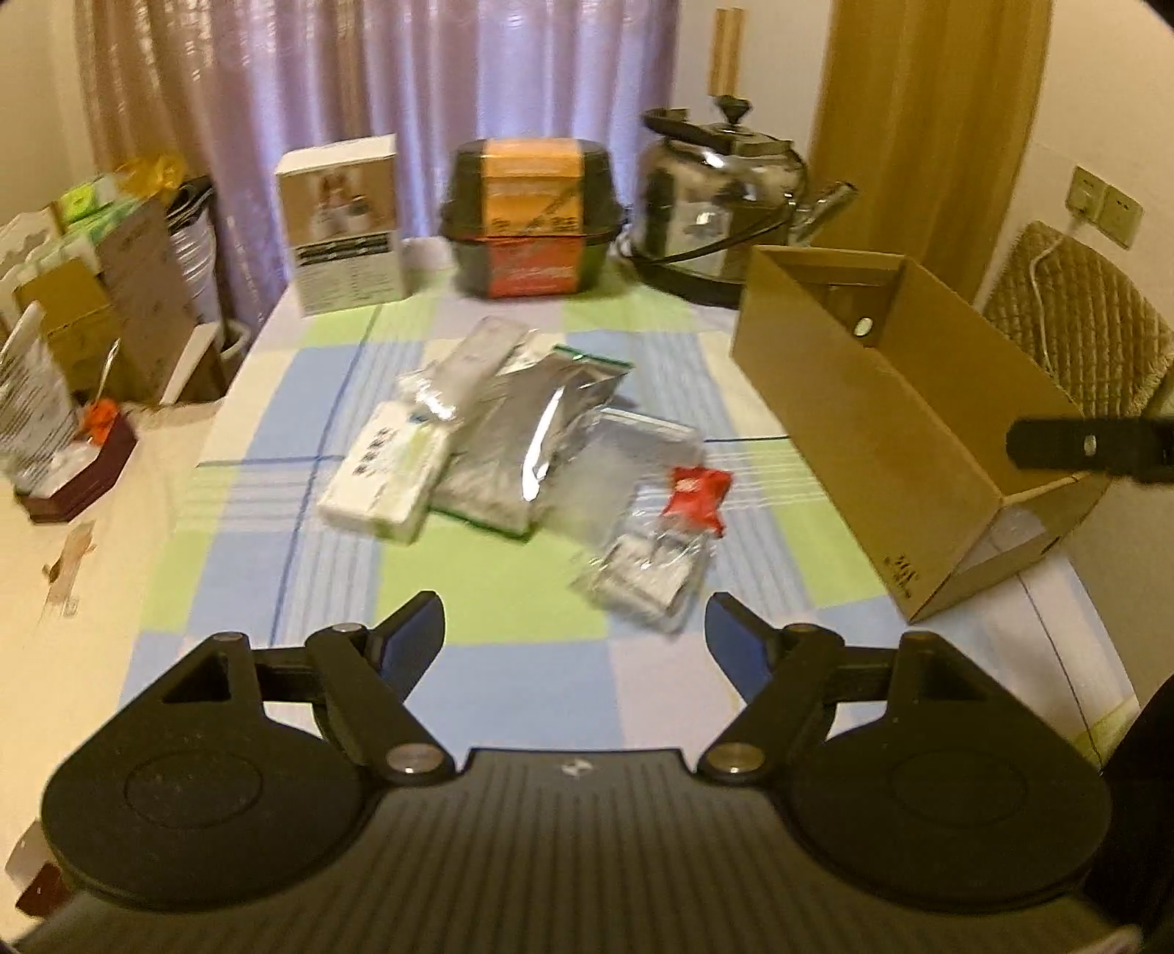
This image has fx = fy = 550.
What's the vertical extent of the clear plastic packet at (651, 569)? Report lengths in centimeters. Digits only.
1.7
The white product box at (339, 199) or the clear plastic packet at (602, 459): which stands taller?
white product box
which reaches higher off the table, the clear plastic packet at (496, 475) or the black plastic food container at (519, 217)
black plastic food container
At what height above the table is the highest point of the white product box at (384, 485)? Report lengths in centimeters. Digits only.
2.3
